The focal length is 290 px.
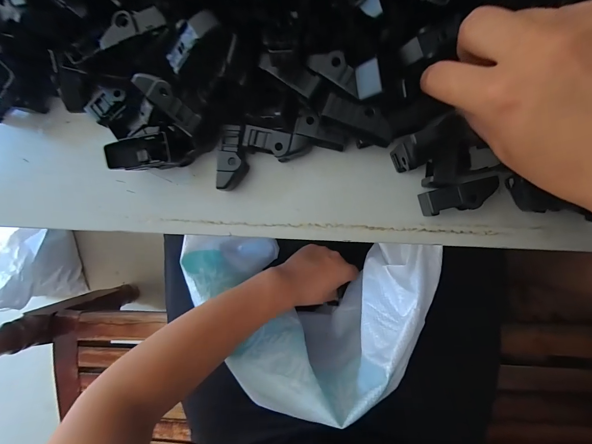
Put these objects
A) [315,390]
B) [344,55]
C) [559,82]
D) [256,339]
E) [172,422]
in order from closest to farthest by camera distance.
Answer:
1. [559,82]
2. [344,55]
3. [315,390]
4. [256,339]
5. [172,422]

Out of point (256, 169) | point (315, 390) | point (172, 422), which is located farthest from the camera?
point (172, 422)

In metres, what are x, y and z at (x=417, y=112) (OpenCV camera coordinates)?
(0.086, -0.078, 0.207)

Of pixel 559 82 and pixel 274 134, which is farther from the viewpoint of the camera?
pixel 274 134

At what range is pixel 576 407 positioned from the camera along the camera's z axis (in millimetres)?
438

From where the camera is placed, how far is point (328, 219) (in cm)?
23.0

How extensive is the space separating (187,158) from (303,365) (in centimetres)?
23.0

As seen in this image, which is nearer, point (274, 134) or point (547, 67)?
point (547, 67)

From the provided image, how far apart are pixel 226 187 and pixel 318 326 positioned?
0.317 m

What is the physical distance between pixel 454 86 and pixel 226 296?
256 millimetres

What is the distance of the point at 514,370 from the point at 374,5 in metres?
0.559

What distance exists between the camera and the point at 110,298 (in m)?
0.709

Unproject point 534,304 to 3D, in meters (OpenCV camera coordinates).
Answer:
(0.562, 0.196, 0.692)

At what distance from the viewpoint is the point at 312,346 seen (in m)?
0.440

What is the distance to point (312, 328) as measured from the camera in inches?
18.02

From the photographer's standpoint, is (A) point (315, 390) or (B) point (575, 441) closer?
(A) point (315, 390)

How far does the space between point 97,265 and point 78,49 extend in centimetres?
81.6

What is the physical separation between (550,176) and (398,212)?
0.093 m

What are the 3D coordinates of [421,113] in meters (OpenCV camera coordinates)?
(0.089, -0.077, 0.207)

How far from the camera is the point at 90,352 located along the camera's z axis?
52.4cm

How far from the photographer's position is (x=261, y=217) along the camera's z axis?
0.235 metres

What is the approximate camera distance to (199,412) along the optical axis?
1.374 ft

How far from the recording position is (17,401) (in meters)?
0.526
